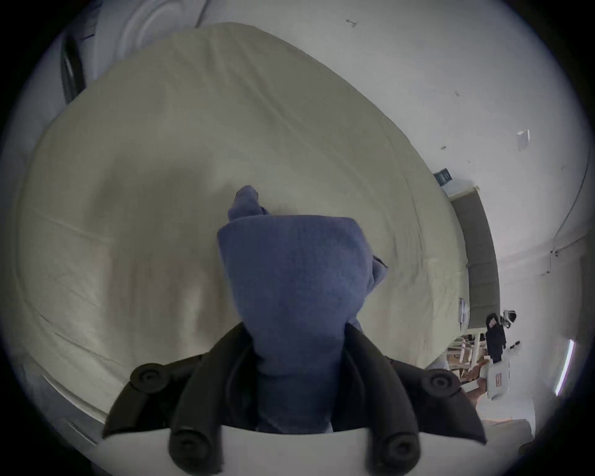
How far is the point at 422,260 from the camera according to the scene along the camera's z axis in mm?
395

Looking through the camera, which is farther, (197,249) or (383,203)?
(383,203)

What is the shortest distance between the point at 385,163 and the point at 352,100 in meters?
0.283

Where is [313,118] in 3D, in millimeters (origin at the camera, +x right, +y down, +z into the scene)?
(29, -227, 280)

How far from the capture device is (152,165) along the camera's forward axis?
0.397 ft

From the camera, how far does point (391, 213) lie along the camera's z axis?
341mm

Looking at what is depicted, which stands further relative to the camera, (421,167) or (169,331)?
(421,167)

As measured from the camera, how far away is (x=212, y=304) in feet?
0.421

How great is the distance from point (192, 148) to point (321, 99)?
342mm

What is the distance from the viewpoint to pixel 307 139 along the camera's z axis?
251mm

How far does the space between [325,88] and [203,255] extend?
0.527m

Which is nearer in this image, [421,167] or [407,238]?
[407,238]

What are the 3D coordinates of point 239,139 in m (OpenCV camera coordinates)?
(-0.071, -0.120, 0.184)

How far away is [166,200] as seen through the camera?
0.410 ft

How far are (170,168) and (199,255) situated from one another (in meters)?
0.091

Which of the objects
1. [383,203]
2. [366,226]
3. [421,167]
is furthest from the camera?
[421,167]

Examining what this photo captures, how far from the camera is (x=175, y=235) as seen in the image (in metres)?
0.125

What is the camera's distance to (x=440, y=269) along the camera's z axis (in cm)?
50.2

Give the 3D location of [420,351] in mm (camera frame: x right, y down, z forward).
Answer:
(316, 292, 319)

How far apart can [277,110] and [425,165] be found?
1.114 metres

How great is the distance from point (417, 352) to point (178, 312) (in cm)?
49.3

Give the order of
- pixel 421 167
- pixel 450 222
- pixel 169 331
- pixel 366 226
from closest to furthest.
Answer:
pixel 169 331 < pixel 366 226 < pixel 421 167 < pixel 450 222

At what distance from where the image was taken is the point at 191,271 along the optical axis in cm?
12.5
